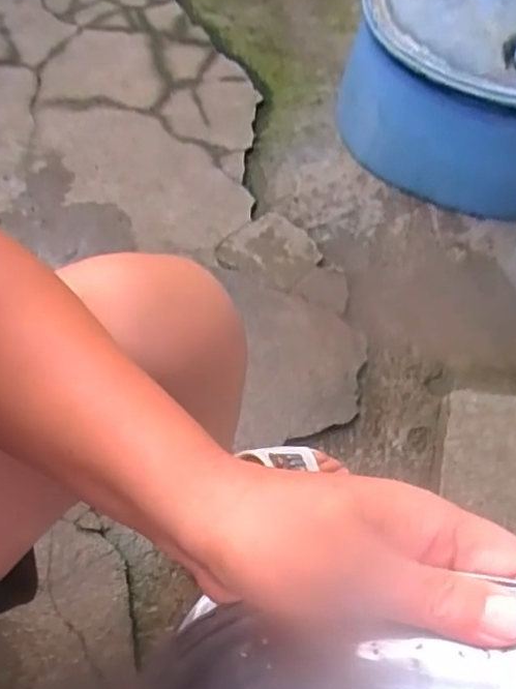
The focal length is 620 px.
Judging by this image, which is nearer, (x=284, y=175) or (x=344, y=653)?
(x=344, y=653)

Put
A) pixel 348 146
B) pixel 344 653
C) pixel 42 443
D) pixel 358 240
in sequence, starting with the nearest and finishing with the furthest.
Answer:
1. pixel 344 653
2. pixel 42 443
3. pixel 358 240
4. pixel 348 146

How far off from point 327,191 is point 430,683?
109.2 cm

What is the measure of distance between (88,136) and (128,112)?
10.2 cm

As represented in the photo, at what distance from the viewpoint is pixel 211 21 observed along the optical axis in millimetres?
1519

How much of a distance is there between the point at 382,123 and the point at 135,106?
0.486 metres

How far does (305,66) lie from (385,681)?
1.418m

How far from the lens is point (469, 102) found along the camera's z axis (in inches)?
45.40

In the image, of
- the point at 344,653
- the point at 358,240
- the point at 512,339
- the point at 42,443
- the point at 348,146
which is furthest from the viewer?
the point at 348,146

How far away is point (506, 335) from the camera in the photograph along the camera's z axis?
1062 millimetres

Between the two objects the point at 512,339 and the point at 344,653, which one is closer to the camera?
the point at 344,653

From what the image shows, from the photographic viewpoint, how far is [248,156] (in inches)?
50.39

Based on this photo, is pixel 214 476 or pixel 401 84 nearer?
pixel 214 476

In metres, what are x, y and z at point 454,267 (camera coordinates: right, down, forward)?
(0.321, -0.112, 1.173)

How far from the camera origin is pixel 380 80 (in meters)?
1.239

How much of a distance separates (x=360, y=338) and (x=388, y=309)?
179mm

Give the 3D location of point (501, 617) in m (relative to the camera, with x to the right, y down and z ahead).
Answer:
(0.082, 0.095, 0.214)

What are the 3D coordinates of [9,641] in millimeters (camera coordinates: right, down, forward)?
(-307, 370, 680)

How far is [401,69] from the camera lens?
119.0cm

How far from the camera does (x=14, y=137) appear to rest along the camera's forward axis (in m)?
1.228

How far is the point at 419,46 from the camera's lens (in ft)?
3.723

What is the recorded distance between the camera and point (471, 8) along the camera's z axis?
4.116 feet

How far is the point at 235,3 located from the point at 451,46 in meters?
0.600
